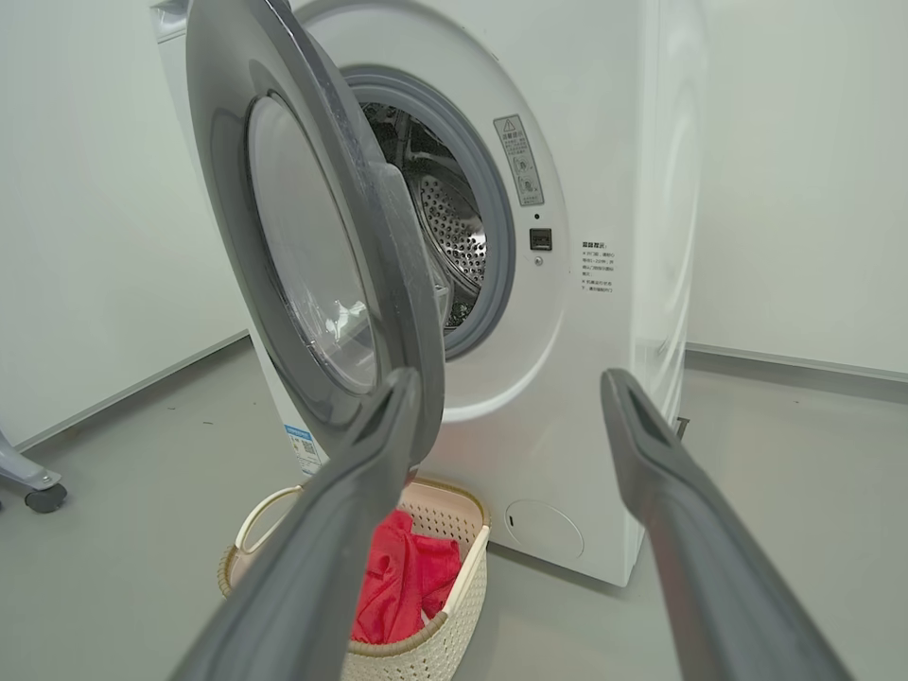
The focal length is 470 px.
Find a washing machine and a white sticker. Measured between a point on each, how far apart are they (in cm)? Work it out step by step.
Washing machine: pixel (451, 140), depth ≈ 40.8 cm
White sticker: pixel (599, 277), depth ≈ 40.1 cm
Difference in the image plane ≈ 17.7 cm
Depth difference = 40.8 - 40.1 = 0.7 cm
Distance = √(difference in the image plane² + depth difference²) = √(17.7² + 0.7²) = 17.7 cm
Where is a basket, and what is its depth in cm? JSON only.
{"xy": [451, 516], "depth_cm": 59.3}
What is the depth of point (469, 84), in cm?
38.0
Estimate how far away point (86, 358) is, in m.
0.98
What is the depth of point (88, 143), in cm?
92.8
